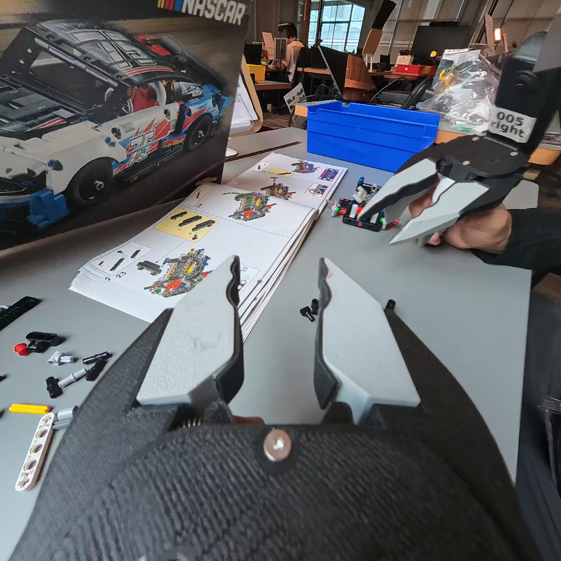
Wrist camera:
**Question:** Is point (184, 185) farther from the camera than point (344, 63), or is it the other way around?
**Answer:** Point (344, 63).

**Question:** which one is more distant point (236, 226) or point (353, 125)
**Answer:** Point (353, 125).

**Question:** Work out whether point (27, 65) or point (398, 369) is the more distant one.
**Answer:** Point (27, 65).

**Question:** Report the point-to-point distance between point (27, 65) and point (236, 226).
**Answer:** 216 millimeters.

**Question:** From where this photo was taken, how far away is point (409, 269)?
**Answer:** 291 millimeters.

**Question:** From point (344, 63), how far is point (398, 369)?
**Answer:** 1284 millimeters.

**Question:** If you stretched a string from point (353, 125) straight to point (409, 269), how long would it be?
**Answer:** 427 millimeters.

